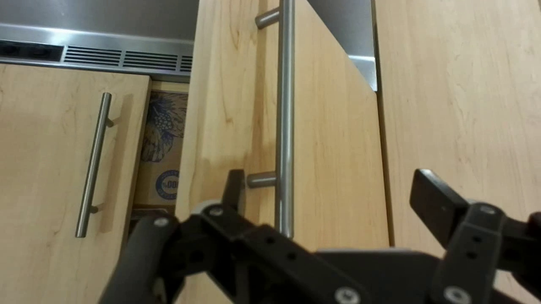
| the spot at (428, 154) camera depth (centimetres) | 48.9 |
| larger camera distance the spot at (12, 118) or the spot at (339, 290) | spot at (12, 118) |
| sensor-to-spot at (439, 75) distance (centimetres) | 53.7 |
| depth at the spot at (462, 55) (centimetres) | 55.3 |
